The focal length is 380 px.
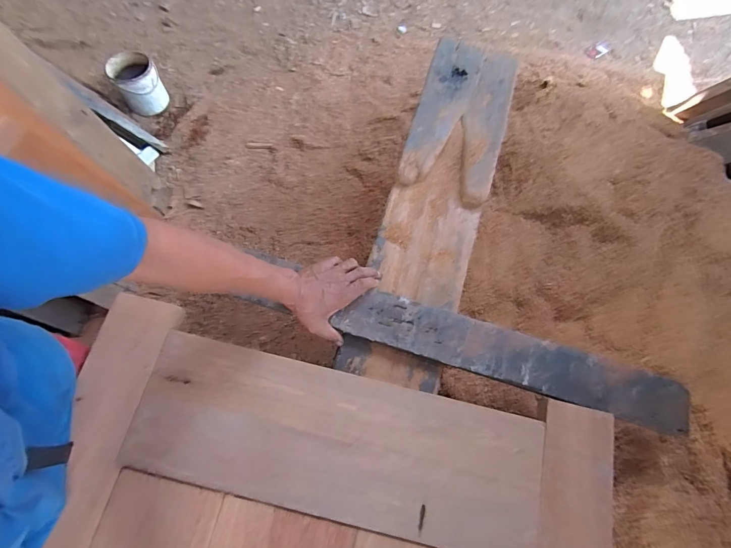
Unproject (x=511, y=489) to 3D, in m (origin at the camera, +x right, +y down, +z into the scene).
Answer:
(0.212, 0.313, 0.547)

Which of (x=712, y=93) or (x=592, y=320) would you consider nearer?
(x=592, y=320)

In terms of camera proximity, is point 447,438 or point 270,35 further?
point 270,35

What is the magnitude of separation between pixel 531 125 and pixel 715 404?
82.2 cm

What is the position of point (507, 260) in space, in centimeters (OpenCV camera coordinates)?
(32.9, -3.2, 87.7)

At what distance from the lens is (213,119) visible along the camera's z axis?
1677mm

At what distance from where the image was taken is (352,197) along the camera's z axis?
144.3 centimetres

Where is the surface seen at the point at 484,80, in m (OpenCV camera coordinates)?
(0.259, -0.418, 0.816)

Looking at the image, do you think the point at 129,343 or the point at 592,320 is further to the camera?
the point at 592,320

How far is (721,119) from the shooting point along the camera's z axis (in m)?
1.282

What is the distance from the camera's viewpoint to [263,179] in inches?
60.78

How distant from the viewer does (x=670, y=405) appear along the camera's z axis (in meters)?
0.607

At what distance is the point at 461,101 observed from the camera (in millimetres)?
791

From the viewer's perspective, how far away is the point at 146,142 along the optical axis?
1.516 metres

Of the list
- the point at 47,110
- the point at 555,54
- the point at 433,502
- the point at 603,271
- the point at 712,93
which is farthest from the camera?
the point at 555,54

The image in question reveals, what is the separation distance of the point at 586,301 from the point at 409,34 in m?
1.695

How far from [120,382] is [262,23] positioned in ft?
6.500

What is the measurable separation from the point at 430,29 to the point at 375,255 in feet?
5.706

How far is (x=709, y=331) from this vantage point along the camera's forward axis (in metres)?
0.717

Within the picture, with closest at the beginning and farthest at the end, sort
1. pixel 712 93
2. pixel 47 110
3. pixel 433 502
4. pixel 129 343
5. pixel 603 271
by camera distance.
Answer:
pixel 433 502
pixel 129 343
pixel 603 271
pixel 47 110
pixel 712 93

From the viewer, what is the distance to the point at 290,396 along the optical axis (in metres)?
0.585

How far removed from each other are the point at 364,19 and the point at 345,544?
7.274ft

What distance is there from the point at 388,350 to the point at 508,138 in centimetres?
77.7
